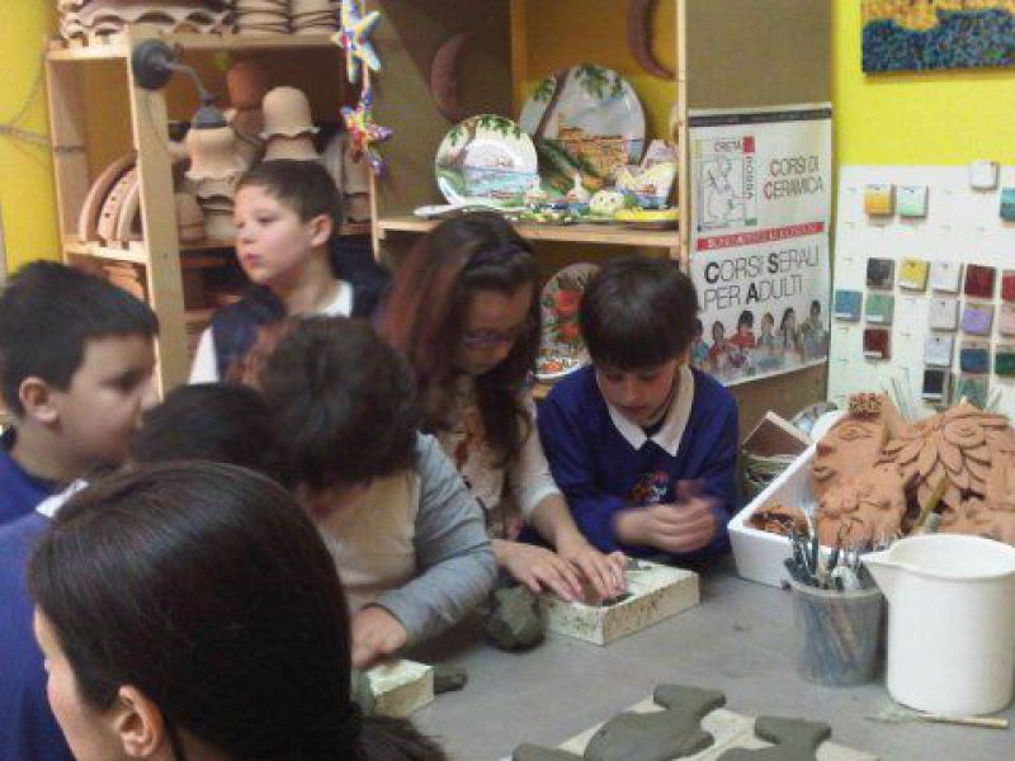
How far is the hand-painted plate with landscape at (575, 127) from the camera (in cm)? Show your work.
Opposite edges: (518, 122), (648, 122)
True size ≈ 22.2 cm
Apparent size = 648 - 518 = 130 px
Focal length ≈ 1250 px
Depth = focal length * true size / apparent size = 1250 * 22.2 / 130 = 213.5 cm
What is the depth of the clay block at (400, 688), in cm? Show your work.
Opposite edges: (369, 688), (434, 688)
True size ≈ 6.0 cm
Apparent size = 434 - 369 = 65 px
Depth = focal length * true size / apparent size = 1250 * 6.0 / 65 = 115.4 cm
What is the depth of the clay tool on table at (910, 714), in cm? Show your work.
Opposite edges: (868, 714), (1010, 724)
True size ≈ 12.9 cm
Apparent size = sqrt((1010 - 868)^2 + (724 - 714)^2) = 142 px
Depth = focal length * true size / apparent size = 1250 * 12.9 / 142 = 113.6 cm
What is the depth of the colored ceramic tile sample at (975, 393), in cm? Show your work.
Opposite edges: (979, 373), (979, 409)
True size ≈ 5.0 cm
Apparent size = 409 - 373 = 36 px
Depth = focal length * true size / apparent size = 1250 * 5.0 / 36 = 173.6 cm
